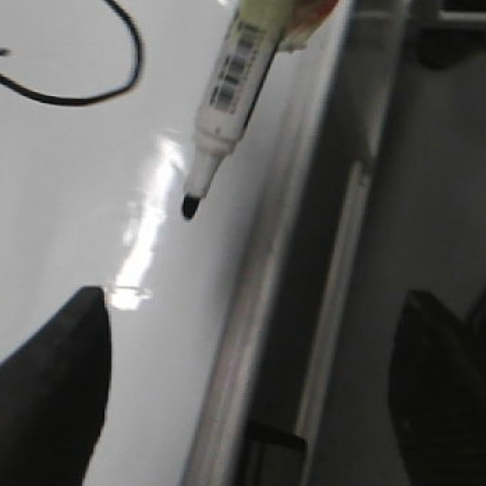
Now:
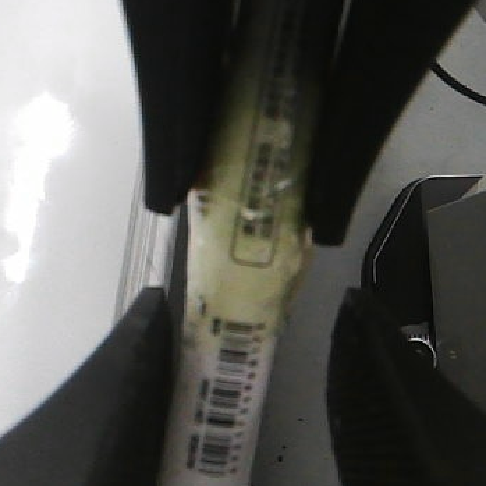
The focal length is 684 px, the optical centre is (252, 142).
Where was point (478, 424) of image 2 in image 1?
on the gripper
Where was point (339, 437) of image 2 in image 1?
on the gripper
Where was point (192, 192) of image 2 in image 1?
moved
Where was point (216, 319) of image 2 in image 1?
moved
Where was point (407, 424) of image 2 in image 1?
on the gripper
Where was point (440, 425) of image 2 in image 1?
on the gripper
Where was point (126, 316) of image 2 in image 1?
on the gripper
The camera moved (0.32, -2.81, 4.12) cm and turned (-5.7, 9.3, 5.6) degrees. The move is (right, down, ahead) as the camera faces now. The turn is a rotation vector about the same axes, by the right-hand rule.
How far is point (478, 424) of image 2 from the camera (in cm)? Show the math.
Match in image 1: it moves with the camera, so can't triangulate
Depth by eye ≈ 7.6 cm
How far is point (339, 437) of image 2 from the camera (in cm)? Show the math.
Match in image 1: it moves with the camera, so can't triangulate
Depth by eye ≈ 10.7 cm
